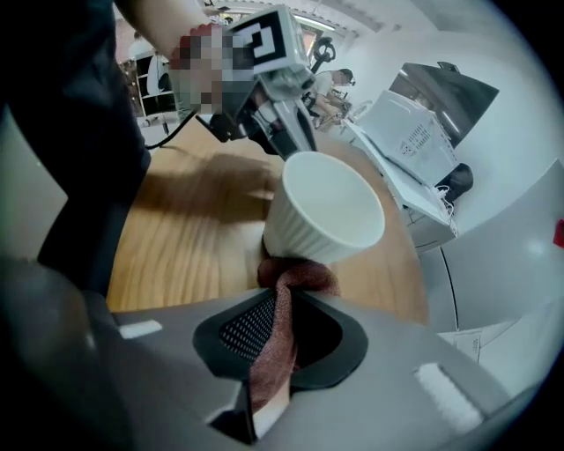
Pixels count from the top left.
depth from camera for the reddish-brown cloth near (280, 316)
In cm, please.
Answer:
9.1 centimetres
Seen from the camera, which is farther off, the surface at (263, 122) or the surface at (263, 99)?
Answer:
The surface at (263, 122)
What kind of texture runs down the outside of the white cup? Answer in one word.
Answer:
Ridged
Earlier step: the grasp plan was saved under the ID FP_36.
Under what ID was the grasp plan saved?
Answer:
The grasp plan was saved under the ID FP_36.
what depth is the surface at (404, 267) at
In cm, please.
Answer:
20.9 centimetres
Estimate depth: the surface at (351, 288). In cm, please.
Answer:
15.7 centimetres
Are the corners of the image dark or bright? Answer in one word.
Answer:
Dark
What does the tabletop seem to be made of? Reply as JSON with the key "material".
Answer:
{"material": "wood"}
